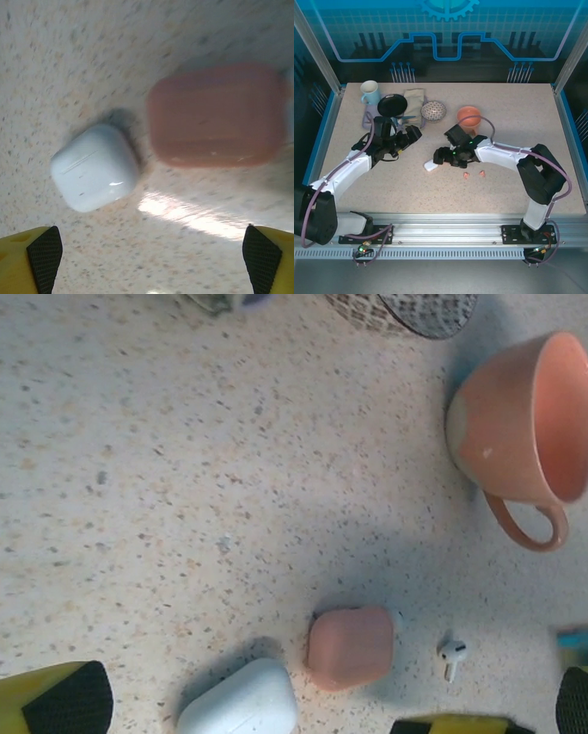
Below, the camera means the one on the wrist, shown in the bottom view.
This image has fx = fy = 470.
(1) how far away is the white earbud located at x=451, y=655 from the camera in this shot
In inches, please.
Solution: 13.1 in
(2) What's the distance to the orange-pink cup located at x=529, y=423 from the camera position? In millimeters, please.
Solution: 268 mm
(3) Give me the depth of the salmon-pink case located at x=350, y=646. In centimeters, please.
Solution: 25.5 cm
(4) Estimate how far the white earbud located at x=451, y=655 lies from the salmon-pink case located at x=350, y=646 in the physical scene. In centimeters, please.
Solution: 12.0 cm
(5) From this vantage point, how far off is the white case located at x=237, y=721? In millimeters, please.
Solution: 210 mm
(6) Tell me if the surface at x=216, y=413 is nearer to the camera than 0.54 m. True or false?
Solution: True
